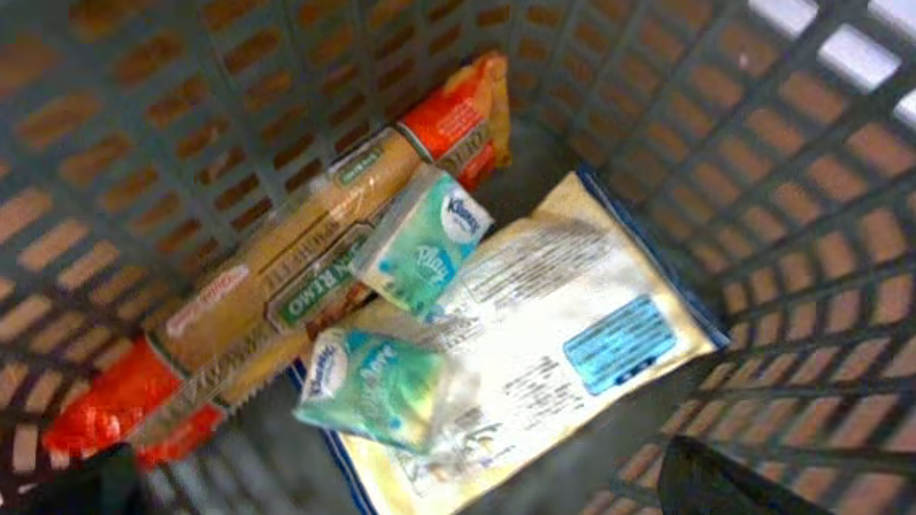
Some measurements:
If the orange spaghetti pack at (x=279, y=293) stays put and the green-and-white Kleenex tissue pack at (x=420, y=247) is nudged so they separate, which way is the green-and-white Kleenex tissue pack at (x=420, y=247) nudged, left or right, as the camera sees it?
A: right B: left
A
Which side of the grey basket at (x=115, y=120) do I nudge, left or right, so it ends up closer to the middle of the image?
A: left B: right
A
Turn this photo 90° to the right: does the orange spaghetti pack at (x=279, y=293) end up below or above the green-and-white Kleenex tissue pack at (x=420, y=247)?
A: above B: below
A
